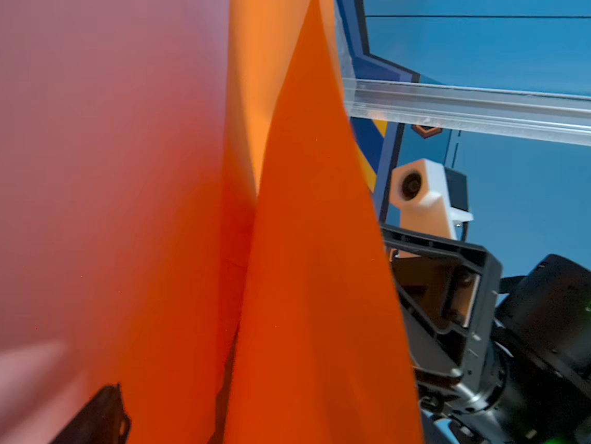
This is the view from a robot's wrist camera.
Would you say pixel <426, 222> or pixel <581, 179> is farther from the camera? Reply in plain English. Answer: Pixel <581, 179>.
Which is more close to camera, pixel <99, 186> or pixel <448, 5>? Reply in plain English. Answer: Pixel <99, 186>.
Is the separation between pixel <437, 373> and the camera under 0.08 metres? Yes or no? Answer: no
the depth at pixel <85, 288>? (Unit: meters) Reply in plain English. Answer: About 0.094 metres from the camera.
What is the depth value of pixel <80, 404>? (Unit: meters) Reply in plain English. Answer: That's 0.102 metres.
